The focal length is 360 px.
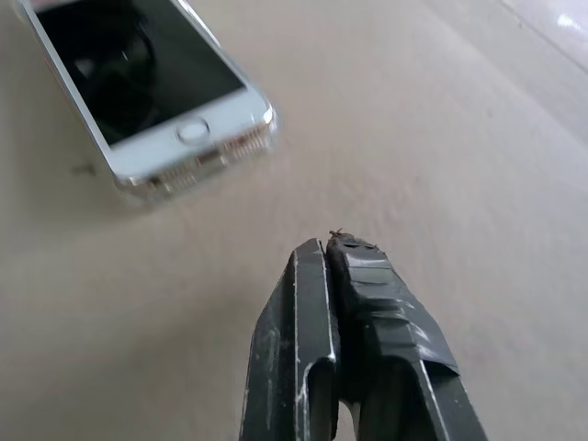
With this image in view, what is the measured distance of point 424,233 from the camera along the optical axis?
12.4 centimetres

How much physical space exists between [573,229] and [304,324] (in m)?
0.12

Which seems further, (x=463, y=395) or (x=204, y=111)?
(x=204, y=111)

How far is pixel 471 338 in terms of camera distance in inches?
4.23

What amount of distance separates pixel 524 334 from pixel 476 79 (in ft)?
0.38

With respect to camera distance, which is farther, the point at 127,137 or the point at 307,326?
the point at 127,137

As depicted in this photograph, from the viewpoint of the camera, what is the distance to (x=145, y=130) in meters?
0.12

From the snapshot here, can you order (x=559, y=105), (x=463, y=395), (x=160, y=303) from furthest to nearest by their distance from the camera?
(x=559, y=105) → (x=160, y=303) → (x=463, y=395)

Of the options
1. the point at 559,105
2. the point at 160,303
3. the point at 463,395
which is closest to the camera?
the point at 463,395

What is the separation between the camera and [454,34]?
17.8cm

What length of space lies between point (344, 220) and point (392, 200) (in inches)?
0.79

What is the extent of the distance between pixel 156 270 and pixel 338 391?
7.1 centimetres

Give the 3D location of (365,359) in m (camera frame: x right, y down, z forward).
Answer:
(0.012, 0.023, 0.058)

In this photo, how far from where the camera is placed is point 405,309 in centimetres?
6.3

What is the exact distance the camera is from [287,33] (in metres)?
0.17

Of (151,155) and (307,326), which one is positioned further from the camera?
(151,155)

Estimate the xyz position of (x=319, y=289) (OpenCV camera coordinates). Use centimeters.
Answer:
(0.6, 1.3, 6.8)

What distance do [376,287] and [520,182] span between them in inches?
4.15

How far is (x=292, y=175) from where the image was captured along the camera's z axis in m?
0.13

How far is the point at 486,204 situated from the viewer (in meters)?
0.13

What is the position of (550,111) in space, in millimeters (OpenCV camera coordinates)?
(115, -48, 158)

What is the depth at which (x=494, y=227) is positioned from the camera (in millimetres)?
127

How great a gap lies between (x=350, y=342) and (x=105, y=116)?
0.355 feet
